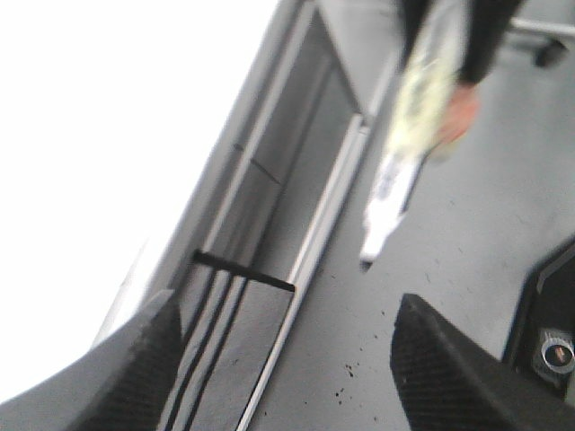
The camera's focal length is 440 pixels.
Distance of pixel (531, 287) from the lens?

868 mm

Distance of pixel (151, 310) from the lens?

96 mm

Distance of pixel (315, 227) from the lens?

682 mm

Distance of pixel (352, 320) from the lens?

1042 mm

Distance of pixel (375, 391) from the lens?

977 mm

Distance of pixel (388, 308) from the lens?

1023 mm

